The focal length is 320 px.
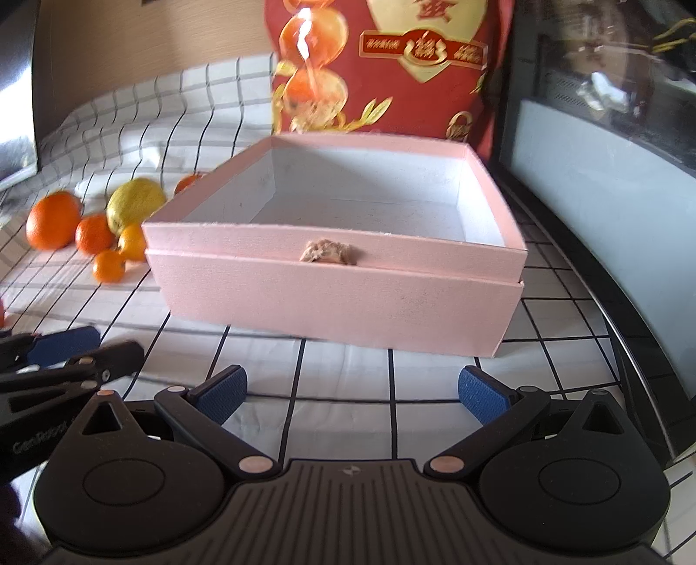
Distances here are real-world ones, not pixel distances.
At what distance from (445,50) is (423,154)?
106 mm

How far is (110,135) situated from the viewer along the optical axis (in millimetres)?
341

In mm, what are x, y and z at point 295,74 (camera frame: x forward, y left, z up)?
(283, 59, 233)

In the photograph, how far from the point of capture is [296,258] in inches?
5.83

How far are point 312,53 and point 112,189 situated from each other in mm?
319

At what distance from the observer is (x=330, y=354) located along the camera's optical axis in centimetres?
16.8

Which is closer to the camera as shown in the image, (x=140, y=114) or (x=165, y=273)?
(x=165, y=273)

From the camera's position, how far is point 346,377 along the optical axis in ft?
0.516

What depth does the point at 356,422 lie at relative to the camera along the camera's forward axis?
137 millimetres

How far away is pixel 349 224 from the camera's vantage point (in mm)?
272

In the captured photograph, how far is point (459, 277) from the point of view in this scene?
0.135m

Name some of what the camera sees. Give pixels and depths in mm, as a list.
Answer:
- square pink cardboard box (334, 300): 156 mm

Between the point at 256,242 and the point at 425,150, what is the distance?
20.3 centimetres

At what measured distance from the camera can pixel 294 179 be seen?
0.309m

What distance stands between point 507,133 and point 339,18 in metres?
0.216

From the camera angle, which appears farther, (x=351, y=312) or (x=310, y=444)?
(x=351, y=312)

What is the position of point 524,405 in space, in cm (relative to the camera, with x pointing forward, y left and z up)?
(7.4, -4.6, -3.0)

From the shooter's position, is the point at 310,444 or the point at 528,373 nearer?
the point at 310,444
